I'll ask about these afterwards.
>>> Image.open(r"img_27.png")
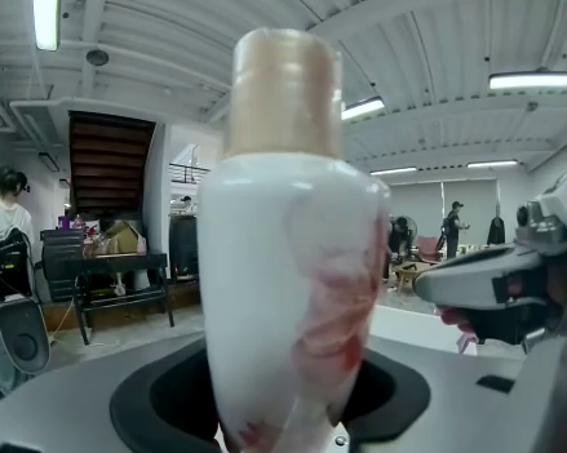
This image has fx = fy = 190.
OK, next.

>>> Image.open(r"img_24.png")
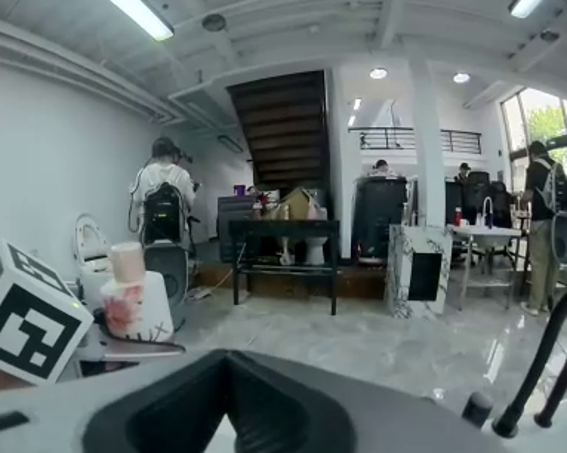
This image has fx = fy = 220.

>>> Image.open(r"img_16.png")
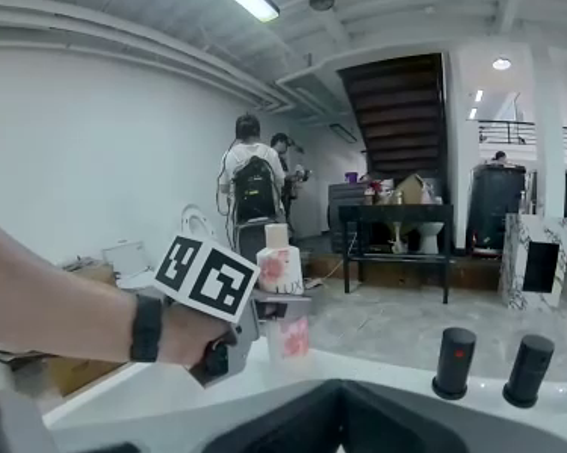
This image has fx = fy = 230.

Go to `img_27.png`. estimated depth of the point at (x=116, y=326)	163 cm
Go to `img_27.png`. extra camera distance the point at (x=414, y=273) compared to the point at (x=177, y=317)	64 cm
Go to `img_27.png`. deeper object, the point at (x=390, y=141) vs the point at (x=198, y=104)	The point at (x=390, y=141)
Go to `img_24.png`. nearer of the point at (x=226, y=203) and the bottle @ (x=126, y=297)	The bottle @ (x=126, y=297)
